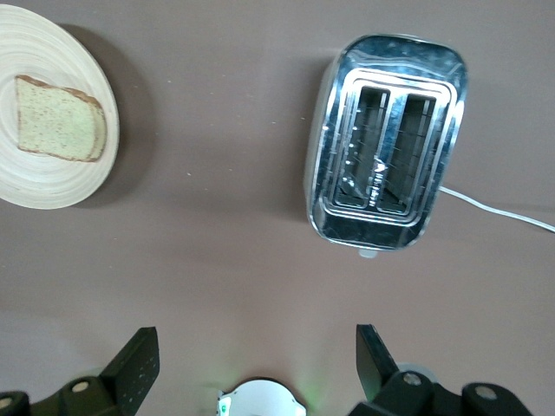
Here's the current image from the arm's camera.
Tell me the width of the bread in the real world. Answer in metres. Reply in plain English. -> The bread measures 0.150 m across.
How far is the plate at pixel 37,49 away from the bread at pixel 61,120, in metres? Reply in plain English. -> A string stretched from the plate at pixel 37,49 to the bread at pixel 61,120 would measure 0.108 m.
